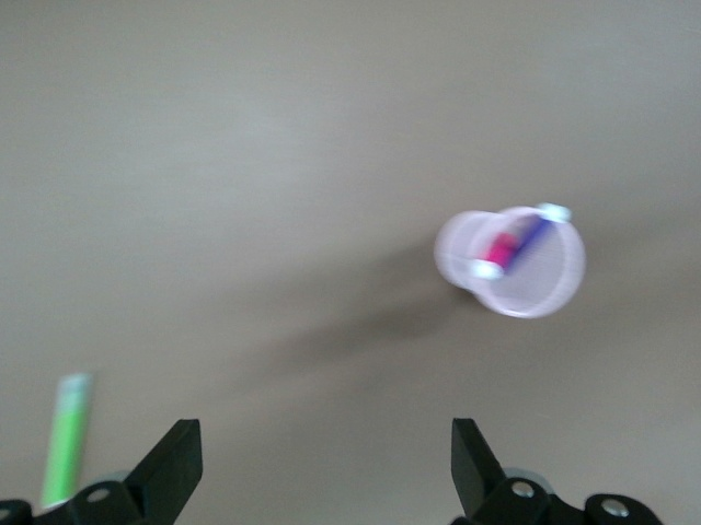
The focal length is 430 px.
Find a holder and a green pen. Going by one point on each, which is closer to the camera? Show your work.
Holder: at (548, 295), depth ≈ 35.3 cm
Green pen: at (66, 438), depth ≈ 41.3 cm
Depths: 35.3 < 41.3
Closer: holder
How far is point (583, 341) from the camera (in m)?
0.47
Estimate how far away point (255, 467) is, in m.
0.45
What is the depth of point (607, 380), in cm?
47.8
